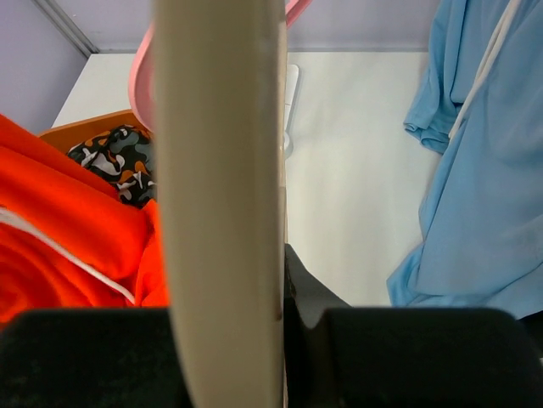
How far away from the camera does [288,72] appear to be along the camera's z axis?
26.85 inches

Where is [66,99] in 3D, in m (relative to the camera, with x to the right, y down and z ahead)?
(-0.516, -0.267, 0.815)

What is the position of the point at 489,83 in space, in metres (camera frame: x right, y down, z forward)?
(0.229, -0.132, 0.351)

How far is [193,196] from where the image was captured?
0.158 feet

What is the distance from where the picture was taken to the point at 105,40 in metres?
0.840

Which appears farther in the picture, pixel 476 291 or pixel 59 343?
pixel 476 291

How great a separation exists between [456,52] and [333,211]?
291 millimetres

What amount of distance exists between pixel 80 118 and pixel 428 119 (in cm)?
75.3

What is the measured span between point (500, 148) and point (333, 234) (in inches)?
10.42

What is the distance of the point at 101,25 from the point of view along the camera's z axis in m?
0.797

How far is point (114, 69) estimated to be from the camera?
82.1 cm

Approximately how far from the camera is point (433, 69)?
51.6cm

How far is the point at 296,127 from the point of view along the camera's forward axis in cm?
63.6

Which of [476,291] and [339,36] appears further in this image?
[339,36]

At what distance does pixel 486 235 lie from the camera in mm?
343

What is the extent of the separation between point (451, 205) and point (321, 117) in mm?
297
